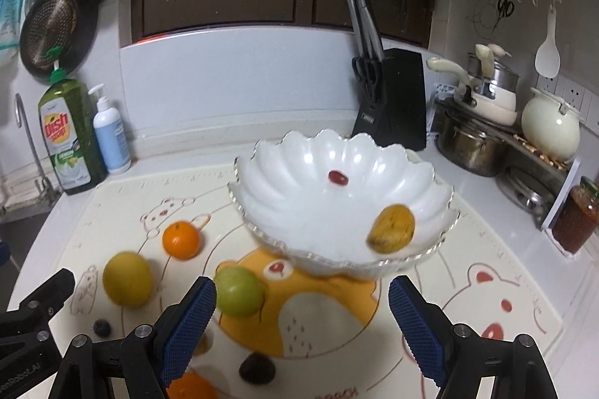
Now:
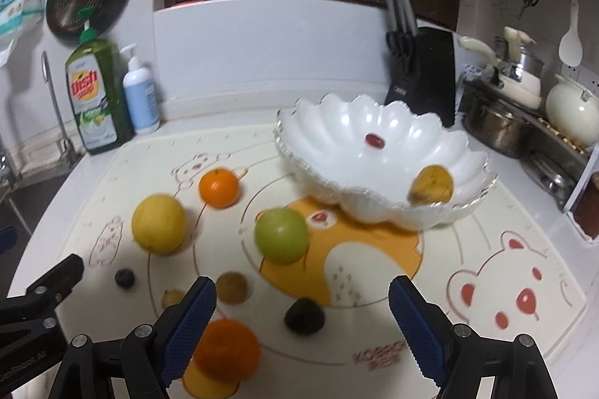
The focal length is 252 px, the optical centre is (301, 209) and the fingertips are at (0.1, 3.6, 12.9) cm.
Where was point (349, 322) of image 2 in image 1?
[300, 373]
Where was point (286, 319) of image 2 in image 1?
[240, 371]
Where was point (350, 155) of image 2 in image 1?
[314, 193]
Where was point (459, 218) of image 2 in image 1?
[419, 262]
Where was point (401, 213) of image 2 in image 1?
[349, 270]
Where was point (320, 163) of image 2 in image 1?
[280, 208]
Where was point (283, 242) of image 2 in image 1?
[236, 300]
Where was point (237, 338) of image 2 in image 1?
[198, 386]
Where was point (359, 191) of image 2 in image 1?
[303, 255]
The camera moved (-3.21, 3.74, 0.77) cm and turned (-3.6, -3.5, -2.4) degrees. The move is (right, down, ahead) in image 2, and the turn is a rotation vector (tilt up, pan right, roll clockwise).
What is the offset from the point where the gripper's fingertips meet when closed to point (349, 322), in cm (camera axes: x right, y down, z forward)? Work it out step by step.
Same point in image 1: (300, 373)
Lens distortion: too large to triangulate
Depth by eye ≈ 18.1 cm
Right of the camera ≈ 3.7 cm
Down from the camera ≈ 8.9 cm
Offset = (right, down, depth) − fingertips = (3.7, 8.9, 18.1) − (0.1, 3.6, 12.9) = (3.6, 5.3, 5.2) cm
Would closing now pinch that exact spot? no
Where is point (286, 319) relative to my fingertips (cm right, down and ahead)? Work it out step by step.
Same point in image 1: (240, 371)
Lens distortion: too large to triangulate
Depth by eye ≈ 16.9 cm
Right of the camera ≈ -1.1 cm
Down from the camera ≈ 7.9 cm
Offset = (right, down, depth) − fingertips = (-1.1, 7.9, 16.9) − (0.1, 3.6, 12.9) = (-1.2, 4.3, 4.0) cm
Would closing now pinch that exact spot? no
